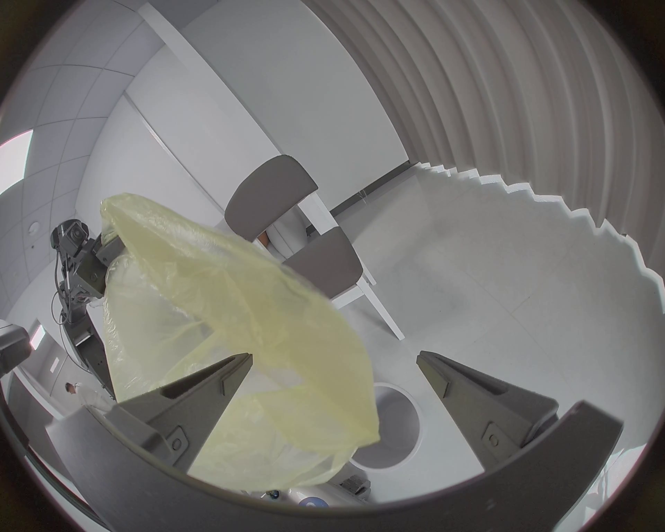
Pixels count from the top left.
How far away does the spot at pixel 328,108 sit from the point where this was shot, in centimetres?
about 143 centimeters
What's the spatial distance between the spot at pixel 328,108 and the spot at pixel 422,317, in centimetres?
about 199 centimeters
Please report how much more distance separates the camera from the spot at pixel 402,120 than from the spot at pixel 487,221. Give it in centimetres.
about 61 centimeters
Please compare the spot at pixel 289,218 and the spot at pixel 467,327 and say which is nearer to the camera.
the spot at pixel 467,327
Looking at this photo, what's the depth of the spot at pixel 422,317, in centimetres?
about 72 centimeters
